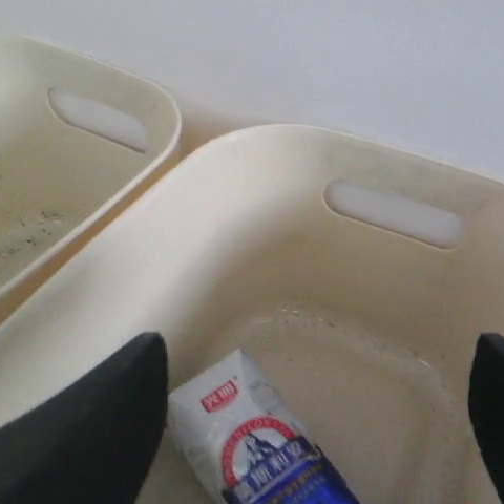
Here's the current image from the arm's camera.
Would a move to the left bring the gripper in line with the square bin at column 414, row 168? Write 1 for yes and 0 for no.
0
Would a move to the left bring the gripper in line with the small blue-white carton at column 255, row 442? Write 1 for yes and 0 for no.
1
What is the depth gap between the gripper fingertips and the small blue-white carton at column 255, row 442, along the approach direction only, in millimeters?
82 millimeters.
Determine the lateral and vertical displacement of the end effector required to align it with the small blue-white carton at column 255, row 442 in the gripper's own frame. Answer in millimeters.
Left by 31 millimeters / down by 97 millimeters.
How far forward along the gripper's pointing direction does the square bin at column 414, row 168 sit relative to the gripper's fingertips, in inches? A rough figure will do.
6 inches.
